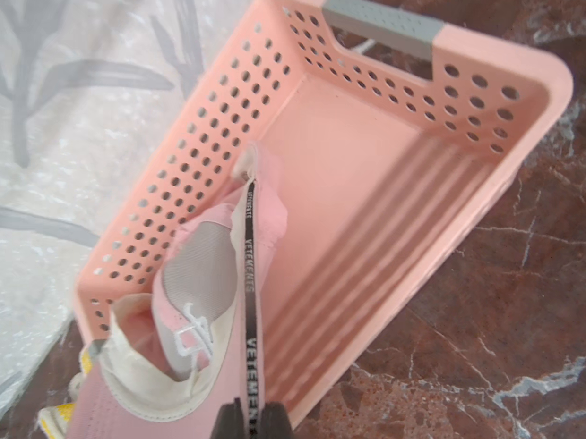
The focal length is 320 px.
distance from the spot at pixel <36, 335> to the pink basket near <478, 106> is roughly 551 mm
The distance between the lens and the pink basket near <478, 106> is 190 mm.
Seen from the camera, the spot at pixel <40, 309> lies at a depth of 382 mm.
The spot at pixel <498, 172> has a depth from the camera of 146 mm.
